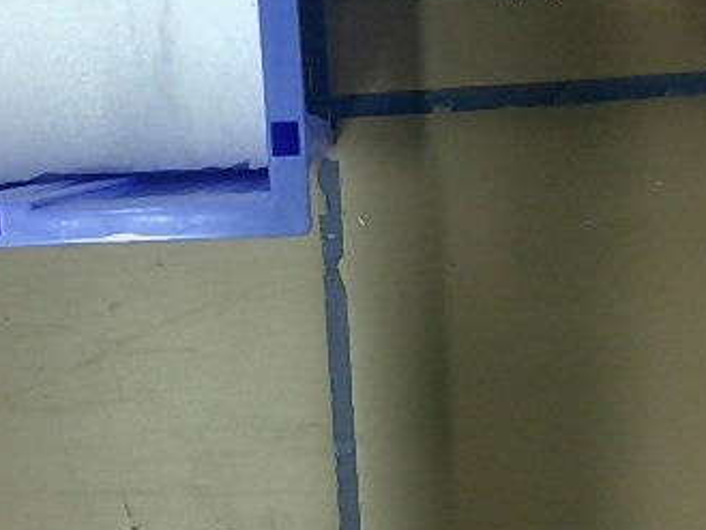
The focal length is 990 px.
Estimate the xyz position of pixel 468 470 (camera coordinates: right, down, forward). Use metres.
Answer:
(0.055, 0.097, 0.463)

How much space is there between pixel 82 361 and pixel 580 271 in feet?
0.763

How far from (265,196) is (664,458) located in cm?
25.4

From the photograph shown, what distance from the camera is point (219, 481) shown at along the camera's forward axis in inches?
18.40

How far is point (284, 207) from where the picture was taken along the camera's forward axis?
30.8 cm

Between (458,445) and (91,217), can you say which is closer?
(91,217)

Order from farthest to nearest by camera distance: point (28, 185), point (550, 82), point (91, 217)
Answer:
point (550, 82) → point (28, 185) → point (91, 217)

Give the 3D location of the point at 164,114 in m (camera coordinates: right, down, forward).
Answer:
(-0.077, -0.061, 0.413)

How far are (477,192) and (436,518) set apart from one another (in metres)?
0.155

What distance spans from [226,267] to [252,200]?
14.8 cm

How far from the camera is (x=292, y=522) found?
0.469 m

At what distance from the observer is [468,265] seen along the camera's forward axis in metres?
0.451

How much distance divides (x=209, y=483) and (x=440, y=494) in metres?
0.110

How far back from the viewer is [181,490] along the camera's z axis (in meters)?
0.469

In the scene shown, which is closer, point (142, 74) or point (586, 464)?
point (142, 74)

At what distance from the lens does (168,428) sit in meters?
0.465

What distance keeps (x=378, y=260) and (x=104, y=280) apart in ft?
0.412

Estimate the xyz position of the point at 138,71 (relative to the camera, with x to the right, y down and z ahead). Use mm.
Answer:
(-87, -78, 411)

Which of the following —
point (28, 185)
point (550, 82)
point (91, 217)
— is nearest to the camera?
point (91, 217)

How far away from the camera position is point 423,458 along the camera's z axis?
463 millimetres

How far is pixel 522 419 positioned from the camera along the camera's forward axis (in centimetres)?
45.9

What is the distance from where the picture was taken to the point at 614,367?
1.492 feet

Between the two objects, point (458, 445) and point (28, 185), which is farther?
point (458, 445)
